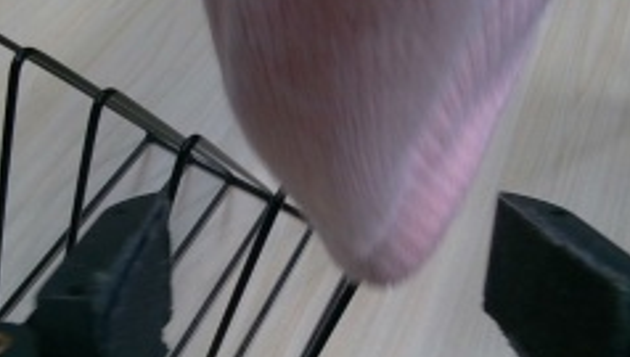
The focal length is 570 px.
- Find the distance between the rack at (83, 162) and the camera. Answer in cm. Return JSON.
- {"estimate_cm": 35}
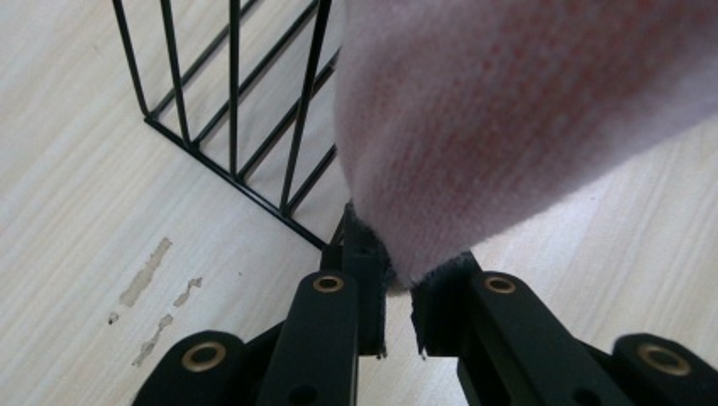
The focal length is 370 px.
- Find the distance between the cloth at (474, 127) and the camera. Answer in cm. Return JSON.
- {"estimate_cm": 6}
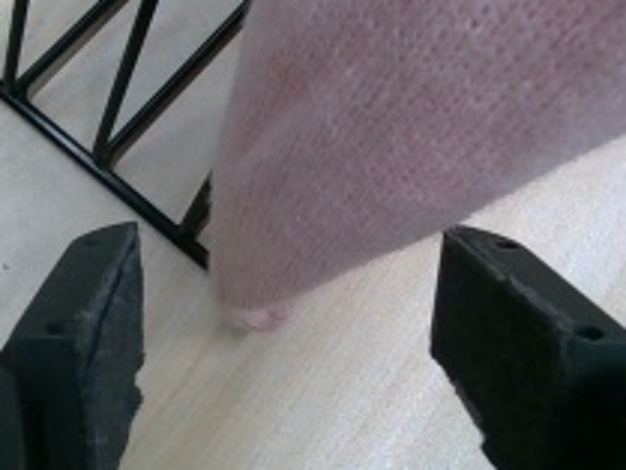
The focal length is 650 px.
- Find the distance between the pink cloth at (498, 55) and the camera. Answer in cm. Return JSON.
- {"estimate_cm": 7}
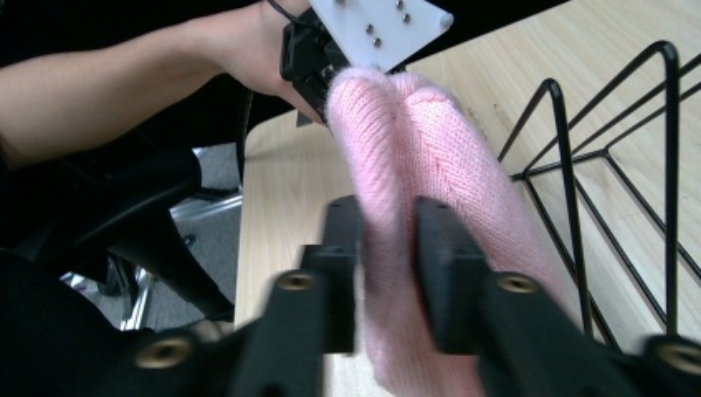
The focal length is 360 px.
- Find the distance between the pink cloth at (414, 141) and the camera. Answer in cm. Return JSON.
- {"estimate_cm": 13}
